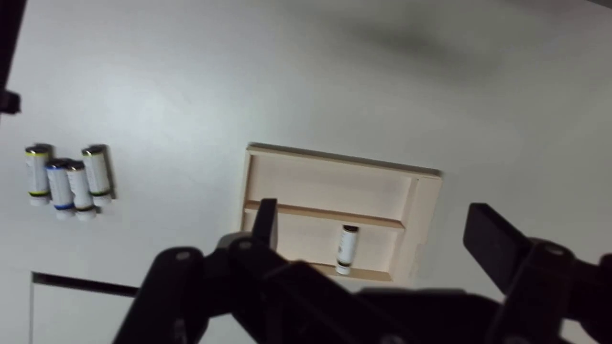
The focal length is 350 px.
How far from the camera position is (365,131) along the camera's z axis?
0.50 meters

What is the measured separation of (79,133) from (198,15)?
22.3 centimetres

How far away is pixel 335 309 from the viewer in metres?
0.08

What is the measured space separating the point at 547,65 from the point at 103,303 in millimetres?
746

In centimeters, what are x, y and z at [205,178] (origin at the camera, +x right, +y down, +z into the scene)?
(-14.8, 0.8, 50.4)

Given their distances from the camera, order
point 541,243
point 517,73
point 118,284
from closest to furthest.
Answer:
point 541,243, point 517,73, point 118,284

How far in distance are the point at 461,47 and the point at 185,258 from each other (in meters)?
0.48

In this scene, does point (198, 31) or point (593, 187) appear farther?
point (593, 187)

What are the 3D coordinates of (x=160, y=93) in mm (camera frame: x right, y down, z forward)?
(-194, -105, 461)

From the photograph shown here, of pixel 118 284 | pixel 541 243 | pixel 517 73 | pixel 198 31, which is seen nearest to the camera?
pixel 541 243

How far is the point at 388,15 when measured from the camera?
1.493ft

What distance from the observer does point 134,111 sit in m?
0.47

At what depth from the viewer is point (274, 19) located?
446 mm

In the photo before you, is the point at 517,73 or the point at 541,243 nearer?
the point at 541,243

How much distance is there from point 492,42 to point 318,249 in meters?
0.39

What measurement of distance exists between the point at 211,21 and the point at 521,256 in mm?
433

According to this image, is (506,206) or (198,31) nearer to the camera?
(198,31)

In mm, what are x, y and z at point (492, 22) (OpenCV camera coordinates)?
(244, -201, 467)

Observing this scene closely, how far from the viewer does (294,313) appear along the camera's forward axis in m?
0.09

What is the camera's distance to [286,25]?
44.9 cm

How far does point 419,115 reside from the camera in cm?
50.0

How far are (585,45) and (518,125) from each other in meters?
0.13

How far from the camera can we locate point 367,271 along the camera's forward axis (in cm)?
56.5
